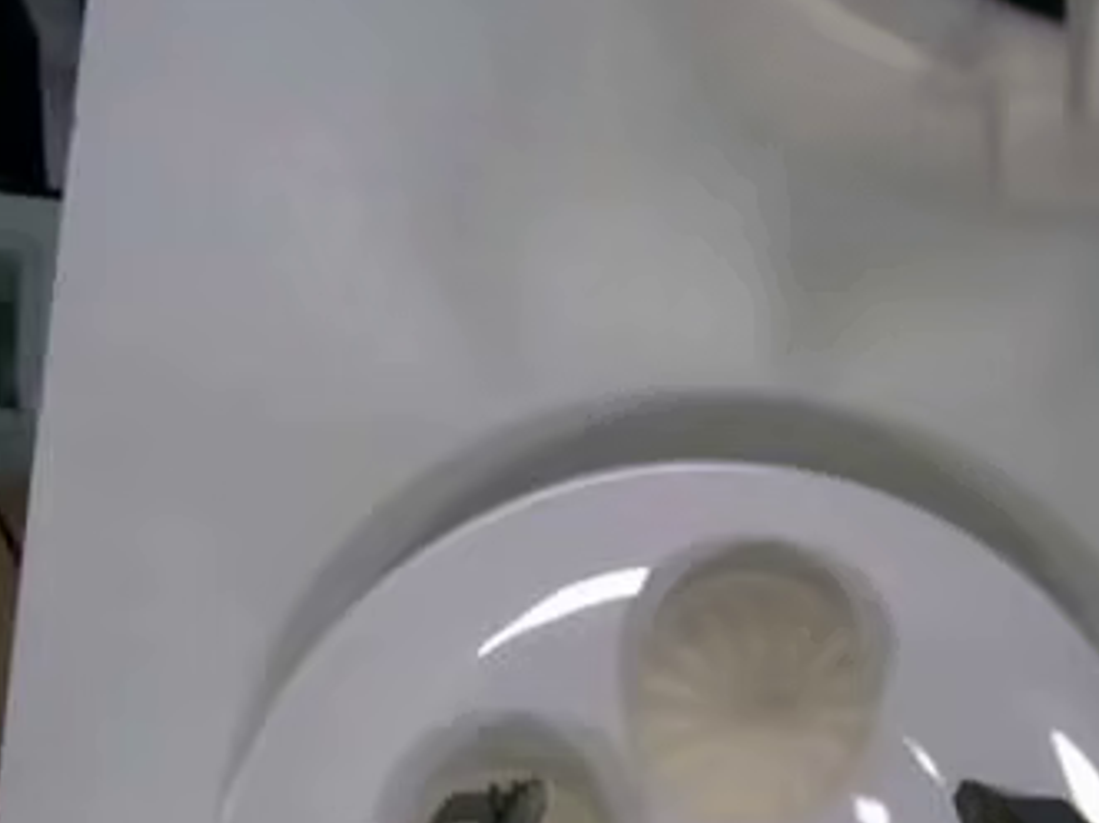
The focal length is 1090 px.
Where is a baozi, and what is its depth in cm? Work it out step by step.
Position in the image: (758, 678)
Opposite edges: (622, 663), (877, 707)
Apparent span = sqrt((877 - 622)^2 + (707 - 663)^2) = 259 px
Real span: about 8.4 cm
Distance = focal length * real span / apparent span = 1090 * 8.4 / 259 = 35.4 cm
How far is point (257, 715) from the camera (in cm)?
35.4
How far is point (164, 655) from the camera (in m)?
0.353
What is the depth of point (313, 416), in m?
0.355
